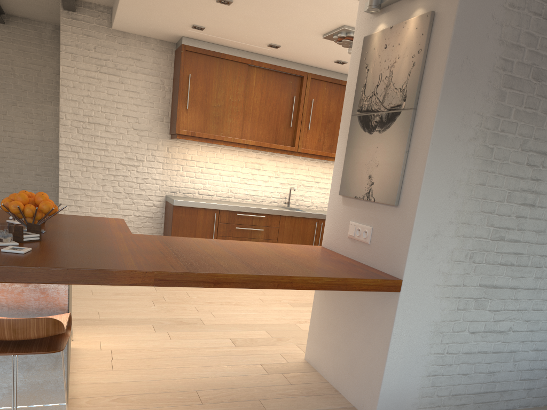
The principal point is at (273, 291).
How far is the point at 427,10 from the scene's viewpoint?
97.6 inches

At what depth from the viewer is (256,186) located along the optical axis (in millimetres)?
6788

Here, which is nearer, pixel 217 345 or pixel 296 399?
pixel 296 399

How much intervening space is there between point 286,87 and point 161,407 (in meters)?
4.89

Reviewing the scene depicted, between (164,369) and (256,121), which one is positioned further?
(256,121)

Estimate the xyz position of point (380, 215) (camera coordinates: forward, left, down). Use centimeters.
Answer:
(283, -65, -46)

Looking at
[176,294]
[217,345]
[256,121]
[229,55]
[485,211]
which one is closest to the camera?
[485,211]

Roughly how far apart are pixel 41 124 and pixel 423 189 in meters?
6.43

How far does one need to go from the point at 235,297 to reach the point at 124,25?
3388 mm

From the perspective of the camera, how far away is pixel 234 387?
3092 mm

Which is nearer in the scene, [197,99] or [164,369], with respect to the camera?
[164,369]

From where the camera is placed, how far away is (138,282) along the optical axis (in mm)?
2078

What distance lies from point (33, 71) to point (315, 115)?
13.5 feet

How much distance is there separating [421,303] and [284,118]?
4.35 m

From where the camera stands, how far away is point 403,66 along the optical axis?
2615 millimetres

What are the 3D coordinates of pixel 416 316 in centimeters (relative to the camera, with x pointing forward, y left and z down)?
(273, -84, 15)

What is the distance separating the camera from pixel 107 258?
2.21m

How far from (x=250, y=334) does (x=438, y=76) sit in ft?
8.22

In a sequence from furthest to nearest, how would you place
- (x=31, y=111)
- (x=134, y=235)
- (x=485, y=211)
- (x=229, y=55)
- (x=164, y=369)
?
(x=31, y=111), (x=229, y=55), (x=164, y=369), (x=134, y=235), (x=485, y=211)

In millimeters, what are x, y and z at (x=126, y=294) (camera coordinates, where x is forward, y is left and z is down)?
(4809, 1520, 28)

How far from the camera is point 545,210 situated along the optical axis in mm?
2876

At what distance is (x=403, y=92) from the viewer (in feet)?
8.57

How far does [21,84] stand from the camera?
6.69 metres
